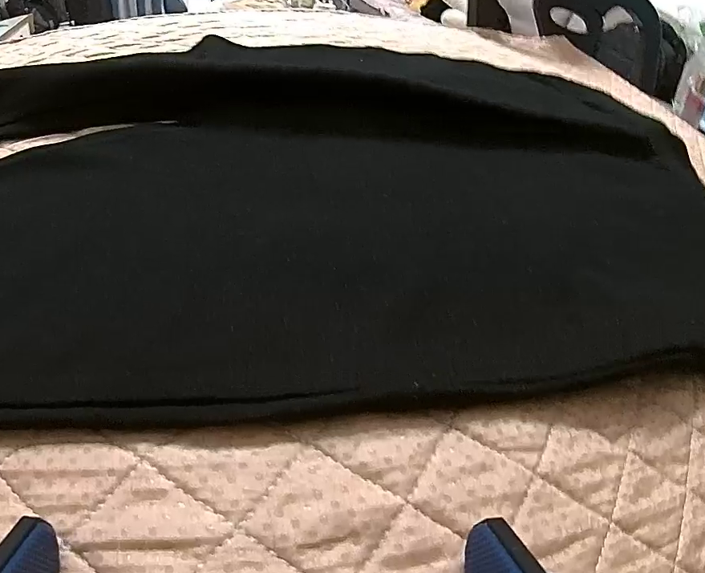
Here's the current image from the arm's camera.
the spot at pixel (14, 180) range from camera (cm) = 19.0
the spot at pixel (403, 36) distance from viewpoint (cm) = 50.1
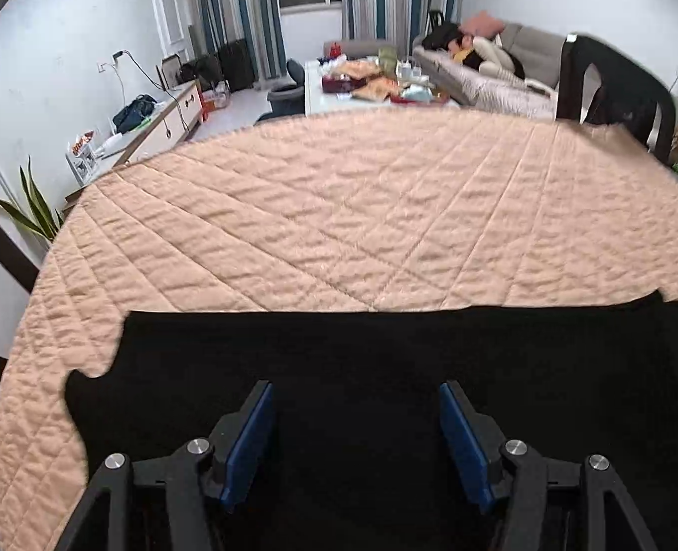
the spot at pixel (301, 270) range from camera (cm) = 17.3
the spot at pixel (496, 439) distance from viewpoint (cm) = 7.0
